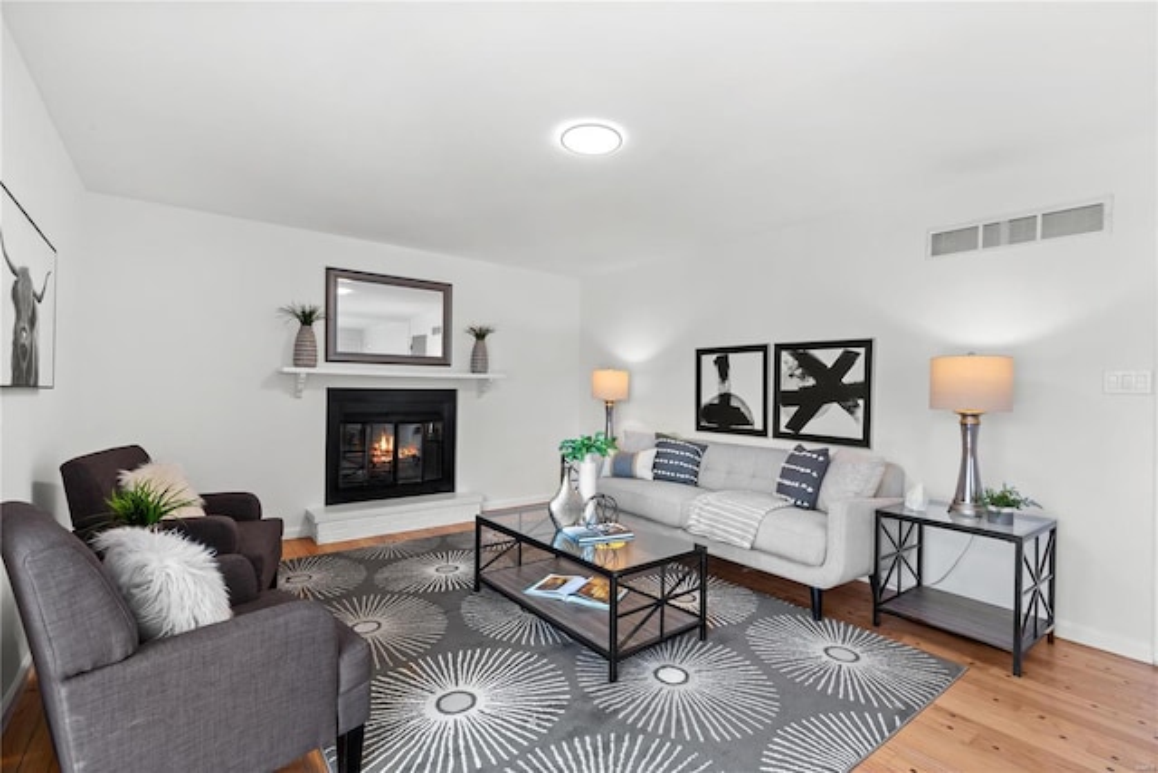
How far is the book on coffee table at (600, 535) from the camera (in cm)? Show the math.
Opposite edges: (557, 536), (633, 532)
Actual size ≈ 38.8 cm
Apparent size = √((633 − 557)² + (536 − 532)²) = 76 px
Focal length ≈ 590 px
Distance = focal length × actual size / apparent size = 590 × 38.8 / 76 = 301.2 cm
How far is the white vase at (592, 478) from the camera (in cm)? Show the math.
Opposite edges: (593, 454), (583, 502)
Actual size ≈ 26.9 cm
Apparent size = √((593 − 583)² + (502 − 454)²) = 49 px
Distance = focal length × actual size / apparent size = 590 × 26.9 / 49 = 323.9 cm
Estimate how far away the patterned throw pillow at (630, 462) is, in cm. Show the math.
Opposite edges: (611, 464), (653, 464)
Actual size ≈ 33.2 cm
Apparent size = 653 − 611 = 42 px
Distance = focal length × actual size / apparent size = 590 × 33.2 / 42 = 466.4 cm
